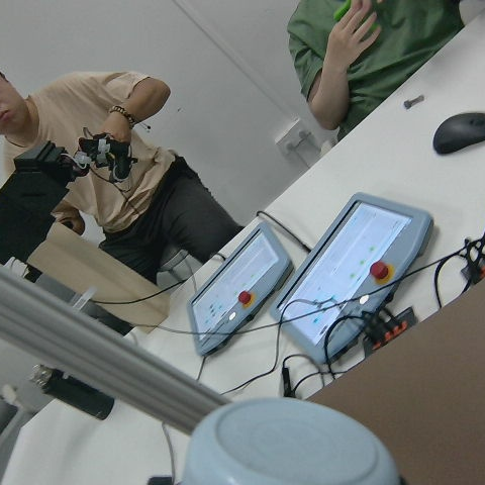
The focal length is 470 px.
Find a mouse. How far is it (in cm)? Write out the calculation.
Location: (464, 130)
Edges: (456, 115), (467, 146)
Size in pixels = sqrt((467 - 456)**2 + (146 - 115)**2) = 33 px
True size ~ 6.0 cm
Distance from the camera = focal length * true size / size in pixels = 470 * 6.0 / 33 = 85.5 cm
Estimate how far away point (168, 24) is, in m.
2.094
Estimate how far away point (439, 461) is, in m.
0.447
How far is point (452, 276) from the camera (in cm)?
67.6
